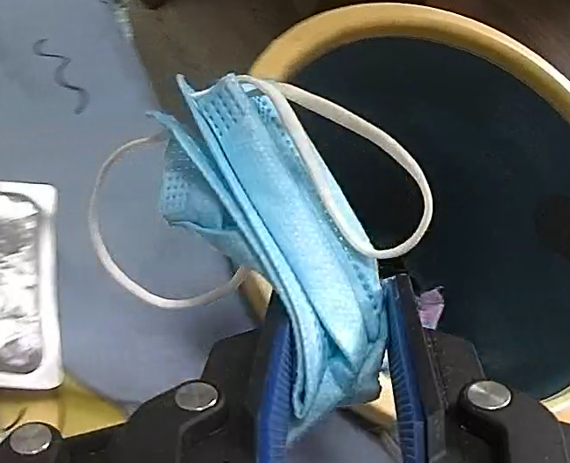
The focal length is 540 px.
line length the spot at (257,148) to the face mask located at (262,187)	1 centimeter.
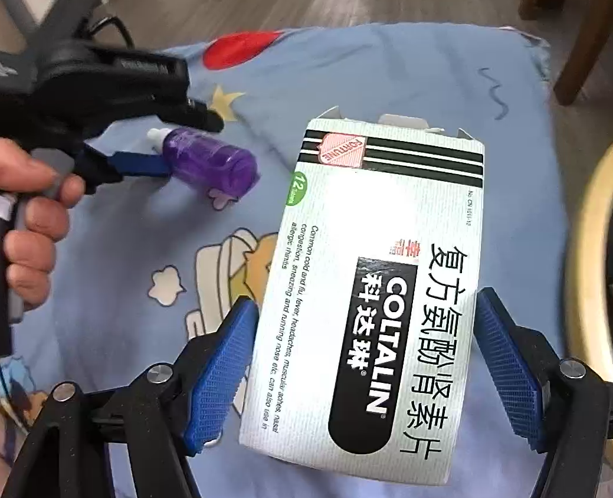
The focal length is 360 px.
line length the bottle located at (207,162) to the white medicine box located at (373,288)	17 centimeters.
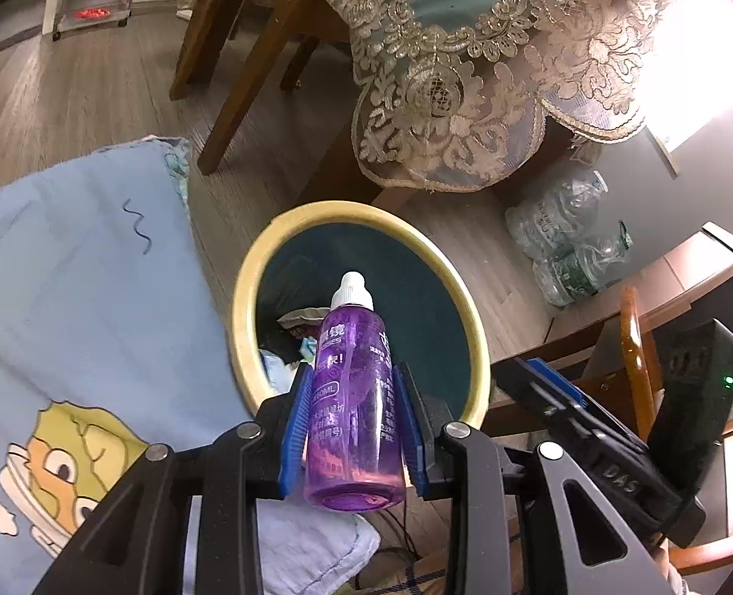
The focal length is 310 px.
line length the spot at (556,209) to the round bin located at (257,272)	123 centimeters.
